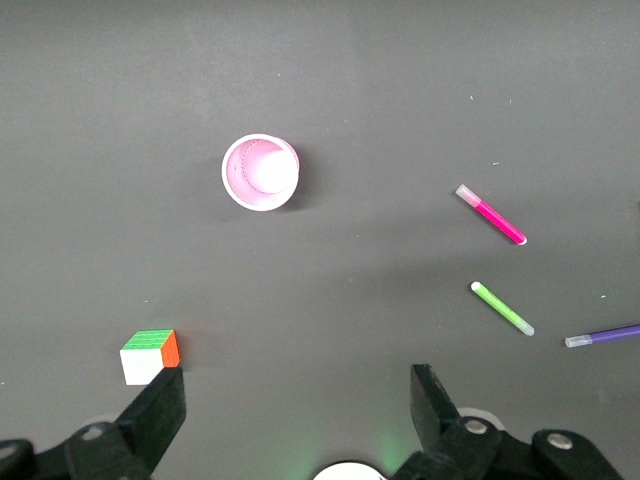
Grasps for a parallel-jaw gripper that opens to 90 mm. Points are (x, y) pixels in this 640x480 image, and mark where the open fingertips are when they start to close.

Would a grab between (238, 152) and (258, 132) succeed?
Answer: No

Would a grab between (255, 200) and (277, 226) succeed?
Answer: No

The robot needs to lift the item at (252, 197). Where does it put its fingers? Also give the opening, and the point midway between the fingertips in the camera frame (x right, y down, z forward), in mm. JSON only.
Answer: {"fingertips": [[211, 175], [252, 172]], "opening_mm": 52, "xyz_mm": [-115, -88, 486]}

